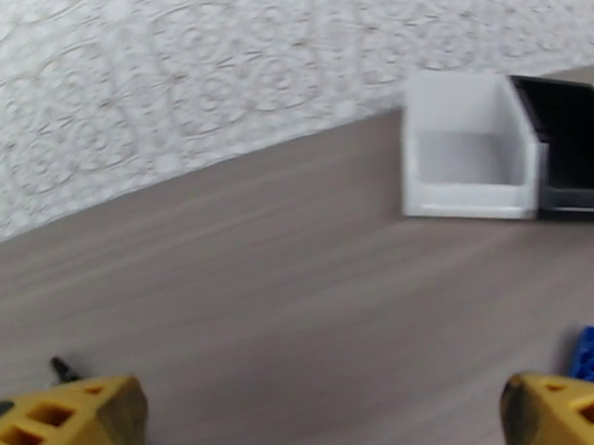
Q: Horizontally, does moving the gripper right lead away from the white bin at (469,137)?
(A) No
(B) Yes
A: A
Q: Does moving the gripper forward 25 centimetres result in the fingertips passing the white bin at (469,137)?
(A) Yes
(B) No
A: B
